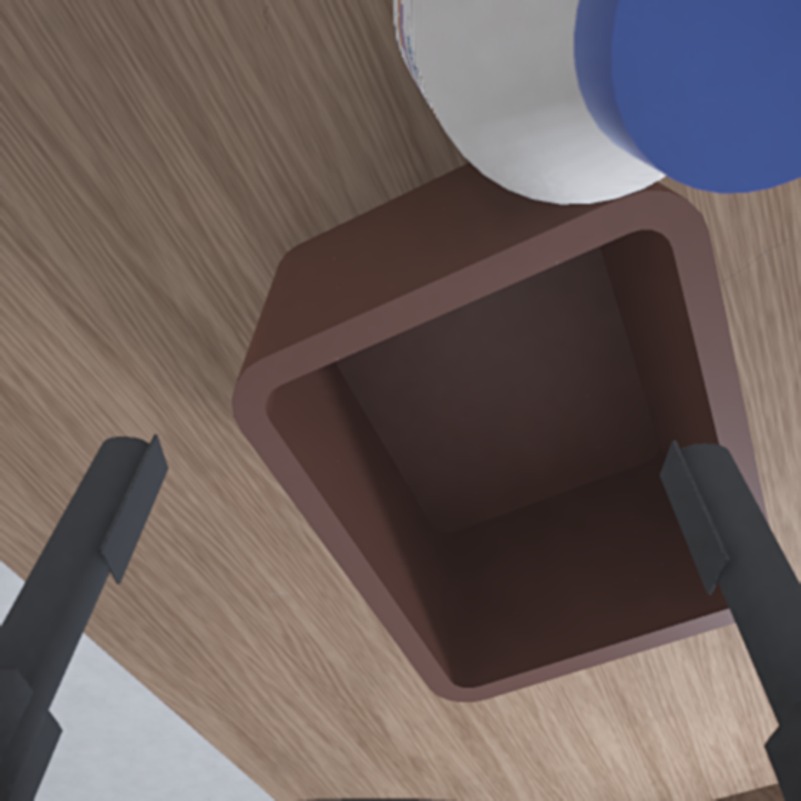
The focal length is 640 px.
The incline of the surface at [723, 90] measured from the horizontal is 0 degrees.
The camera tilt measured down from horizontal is 58 degrees.
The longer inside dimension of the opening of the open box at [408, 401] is 14.6 centimeters.
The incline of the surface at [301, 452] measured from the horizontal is 89 degrees.
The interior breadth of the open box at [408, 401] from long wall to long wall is 11.1 centimeters.
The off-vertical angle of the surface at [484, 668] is 0 degrees.
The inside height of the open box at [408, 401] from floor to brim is 8.3 centimeters.
